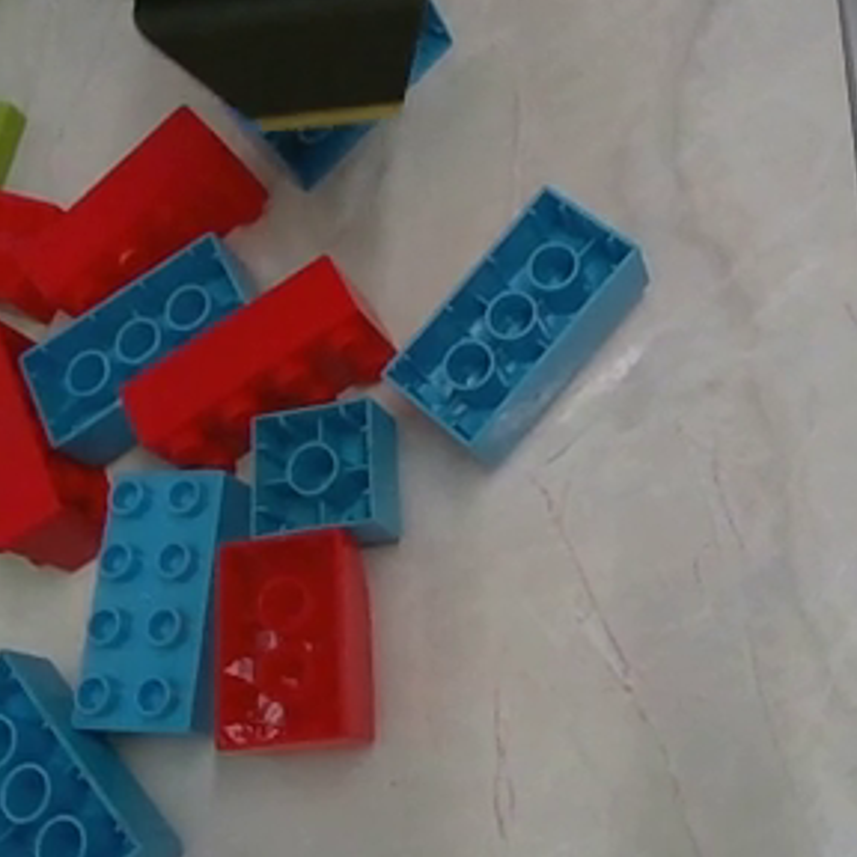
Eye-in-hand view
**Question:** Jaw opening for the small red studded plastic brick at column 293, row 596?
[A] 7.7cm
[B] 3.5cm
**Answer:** B

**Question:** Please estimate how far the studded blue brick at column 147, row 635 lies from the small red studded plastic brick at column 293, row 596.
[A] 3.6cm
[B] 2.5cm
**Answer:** A

